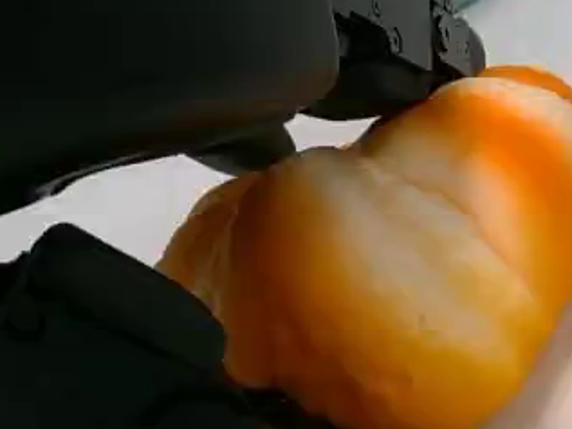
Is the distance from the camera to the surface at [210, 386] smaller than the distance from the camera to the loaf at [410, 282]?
yes
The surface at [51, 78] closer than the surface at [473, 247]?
yes
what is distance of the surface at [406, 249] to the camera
11.4 cm
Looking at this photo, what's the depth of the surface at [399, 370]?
10.8 cm
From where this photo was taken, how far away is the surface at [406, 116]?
13.3 cm
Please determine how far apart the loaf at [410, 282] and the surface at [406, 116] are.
3.7 cm
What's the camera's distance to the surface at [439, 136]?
12.8 cm
